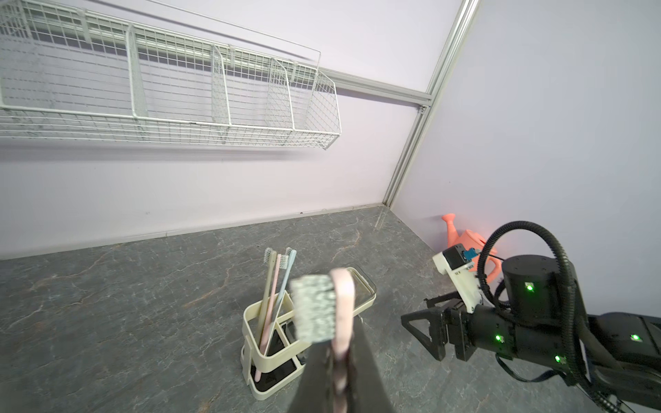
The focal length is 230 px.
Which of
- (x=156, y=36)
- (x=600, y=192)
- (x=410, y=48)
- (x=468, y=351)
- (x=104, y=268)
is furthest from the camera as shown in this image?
(x=410, y=48)

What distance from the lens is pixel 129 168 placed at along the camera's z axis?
1.549 ft

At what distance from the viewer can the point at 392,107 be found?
2.448 feet

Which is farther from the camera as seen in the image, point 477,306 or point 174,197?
point 174,197

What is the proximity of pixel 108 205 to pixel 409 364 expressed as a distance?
68.0cm

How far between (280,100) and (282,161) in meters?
0.168

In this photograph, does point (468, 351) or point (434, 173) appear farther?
point (434, 173)

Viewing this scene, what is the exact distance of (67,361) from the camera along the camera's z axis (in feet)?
1.072

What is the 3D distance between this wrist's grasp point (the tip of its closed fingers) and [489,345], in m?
0.317

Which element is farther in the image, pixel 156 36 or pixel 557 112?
pixel 557 112

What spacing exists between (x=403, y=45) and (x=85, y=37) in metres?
0.656

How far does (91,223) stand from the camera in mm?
484

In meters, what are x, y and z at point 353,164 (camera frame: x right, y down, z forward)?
(0.070, -0.124, 0.792)

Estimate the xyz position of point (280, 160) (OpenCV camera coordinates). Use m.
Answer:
(-0.147, -0.110, 0.642)

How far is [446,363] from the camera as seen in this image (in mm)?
470

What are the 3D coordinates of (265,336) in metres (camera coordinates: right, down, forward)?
(-0.102, 0.186, 0.347)

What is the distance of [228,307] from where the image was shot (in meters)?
0.446

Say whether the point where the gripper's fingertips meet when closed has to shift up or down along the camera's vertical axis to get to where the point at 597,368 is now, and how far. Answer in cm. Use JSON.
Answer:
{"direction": "down", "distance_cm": 9.7}

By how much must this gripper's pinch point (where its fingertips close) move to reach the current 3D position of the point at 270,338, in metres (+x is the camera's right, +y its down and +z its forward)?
(-0.095, 0.138, 0.251)

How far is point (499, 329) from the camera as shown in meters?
0.295

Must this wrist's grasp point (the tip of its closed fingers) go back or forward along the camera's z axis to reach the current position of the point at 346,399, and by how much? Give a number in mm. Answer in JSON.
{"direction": "back", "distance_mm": 34}

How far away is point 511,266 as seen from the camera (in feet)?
0.896

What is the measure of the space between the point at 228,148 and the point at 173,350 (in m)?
0.391

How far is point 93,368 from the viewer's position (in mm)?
328

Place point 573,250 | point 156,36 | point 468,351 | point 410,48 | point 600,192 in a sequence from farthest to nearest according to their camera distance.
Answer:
point 410,48, point 573,250, point 600,192, point 156,36, point 468,351

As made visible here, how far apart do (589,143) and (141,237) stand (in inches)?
40.16

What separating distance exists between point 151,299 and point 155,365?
116 millimetres
